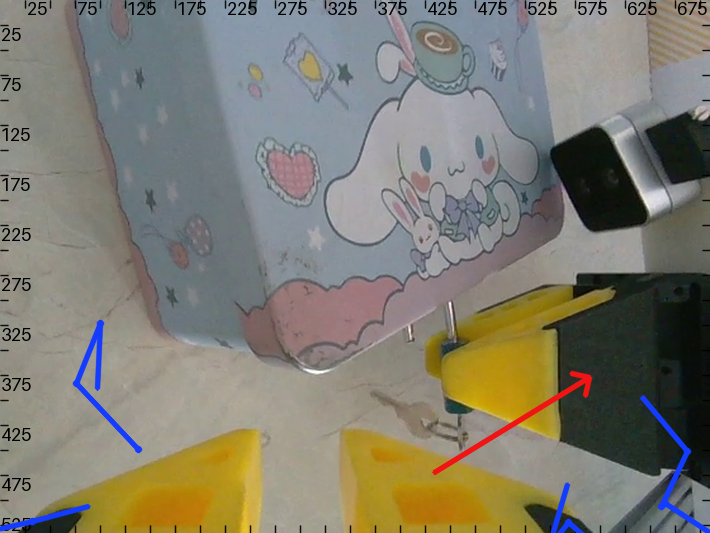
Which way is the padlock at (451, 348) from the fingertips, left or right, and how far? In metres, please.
right: 0.057
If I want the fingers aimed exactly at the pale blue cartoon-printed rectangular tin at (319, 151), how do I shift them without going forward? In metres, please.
right: 0.005 / up: 0.042
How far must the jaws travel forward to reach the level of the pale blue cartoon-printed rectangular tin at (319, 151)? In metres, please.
0.062
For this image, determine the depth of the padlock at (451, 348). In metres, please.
0.184
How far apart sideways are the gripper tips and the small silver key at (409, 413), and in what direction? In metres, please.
right: 0.059
